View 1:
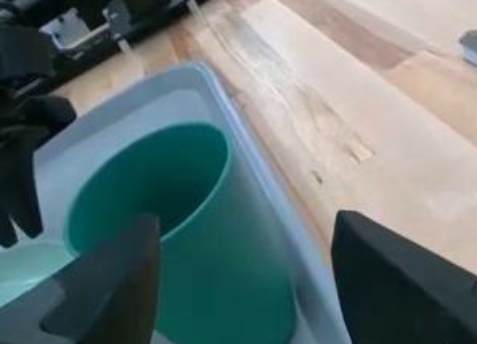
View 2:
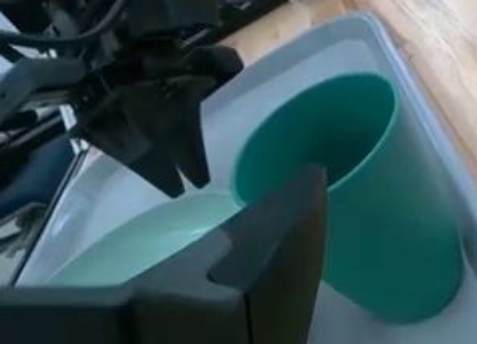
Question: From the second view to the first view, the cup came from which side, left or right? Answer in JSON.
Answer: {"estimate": "right"}

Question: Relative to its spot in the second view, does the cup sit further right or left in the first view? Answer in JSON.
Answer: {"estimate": "left"}

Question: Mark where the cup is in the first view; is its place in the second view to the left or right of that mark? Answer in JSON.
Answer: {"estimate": "right"}

